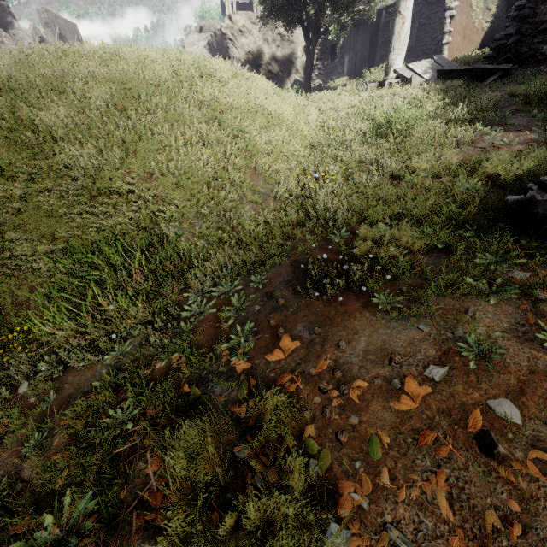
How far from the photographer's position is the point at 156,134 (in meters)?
3.53

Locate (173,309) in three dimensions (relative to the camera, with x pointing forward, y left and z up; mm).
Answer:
(2684, 985, -356)

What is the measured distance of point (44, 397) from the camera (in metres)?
2.26

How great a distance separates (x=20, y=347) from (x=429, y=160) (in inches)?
201

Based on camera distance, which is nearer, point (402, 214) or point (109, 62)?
point (402, 214)

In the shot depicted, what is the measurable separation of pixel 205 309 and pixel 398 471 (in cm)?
182

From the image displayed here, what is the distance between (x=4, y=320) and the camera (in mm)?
3322

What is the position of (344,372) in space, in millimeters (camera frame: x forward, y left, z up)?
(1688, -435, -609)

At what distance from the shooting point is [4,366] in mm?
2680

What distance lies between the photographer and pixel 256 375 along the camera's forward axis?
5.86 ft

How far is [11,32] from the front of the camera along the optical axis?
84.6 ft

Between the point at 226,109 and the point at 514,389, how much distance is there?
537cm

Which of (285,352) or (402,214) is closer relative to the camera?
(285,352)

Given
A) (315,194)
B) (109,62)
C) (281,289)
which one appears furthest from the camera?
(109,62)

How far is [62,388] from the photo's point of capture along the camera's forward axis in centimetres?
228

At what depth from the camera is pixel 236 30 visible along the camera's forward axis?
17.3 metres

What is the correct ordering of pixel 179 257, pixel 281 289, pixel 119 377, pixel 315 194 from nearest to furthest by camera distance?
pixel 119 377
pixel 281 289
pixel 179 257
pixel 315 194

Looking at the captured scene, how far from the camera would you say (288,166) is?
440 centimetres

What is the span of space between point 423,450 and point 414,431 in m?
0.09

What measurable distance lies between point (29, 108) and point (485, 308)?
547cm

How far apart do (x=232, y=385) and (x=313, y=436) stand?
632 millimetres

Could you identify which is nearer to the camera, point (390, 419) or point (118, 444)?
point (390, 419)

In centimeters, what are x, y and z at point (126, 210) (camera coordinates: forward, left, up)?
(326, 176, 75)
